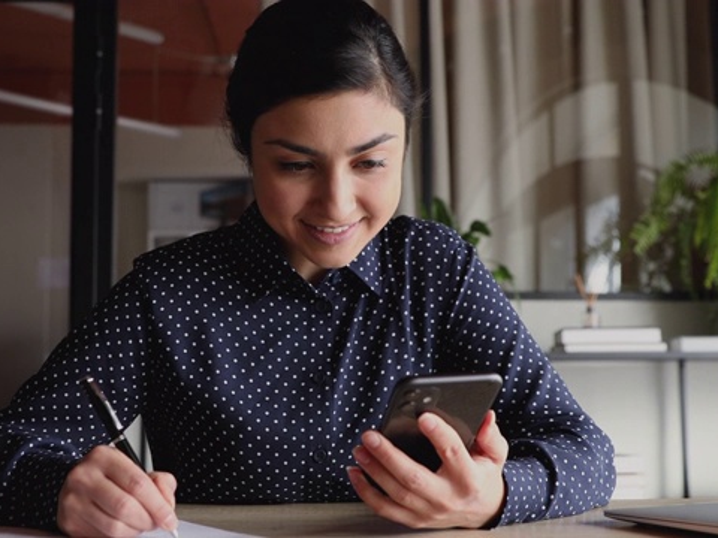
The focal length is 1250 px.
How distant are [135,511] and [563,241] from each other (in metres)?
3.46

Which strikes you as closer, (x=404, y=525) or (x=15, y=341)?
(x=404, y=525)

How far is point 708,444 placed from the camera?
4.19 metres

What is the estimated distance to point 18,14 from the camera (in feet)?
23.5

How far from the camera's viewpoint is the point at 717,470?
13.8 ft

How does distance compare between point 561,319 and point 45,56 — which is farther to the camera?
point 45,56

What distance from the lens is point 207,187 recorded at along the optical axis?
5.62 m

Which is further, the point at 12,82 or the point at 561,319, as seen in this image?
the point at 12,82

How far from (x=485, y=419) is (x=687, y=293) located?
3.29m

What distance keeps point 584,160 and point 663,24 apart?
1.87ft

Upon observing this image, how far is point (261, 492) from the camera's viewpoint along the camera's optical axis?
146cm

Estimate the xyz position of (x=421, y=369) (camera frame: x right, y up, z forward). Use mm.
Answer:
(77, -126, 1564)

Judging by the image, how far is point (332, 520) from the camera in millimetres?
1229

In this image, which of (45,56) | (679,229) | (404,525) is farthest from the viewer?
(45,56)

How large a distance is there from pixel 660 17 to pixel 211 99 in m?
1.95

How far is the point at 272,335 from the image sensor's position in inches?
60.0

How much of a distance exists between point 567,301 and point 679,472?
2.22ft

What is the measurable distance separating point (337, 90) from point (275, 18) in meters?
0.14

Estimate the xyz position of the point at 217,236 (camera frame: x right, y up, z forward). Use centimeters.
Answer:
(-18, 4, 160)

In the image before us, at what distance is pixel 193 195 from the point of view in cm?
560

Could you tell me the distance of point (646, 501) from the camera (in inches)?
54.7

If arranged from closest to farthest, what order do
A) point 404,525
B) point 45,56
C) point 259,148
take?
point 404,525
point 259,148
point 45,56

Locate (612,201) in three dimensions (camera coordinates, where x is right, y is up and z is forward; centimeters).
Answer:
(88, 24, 438)
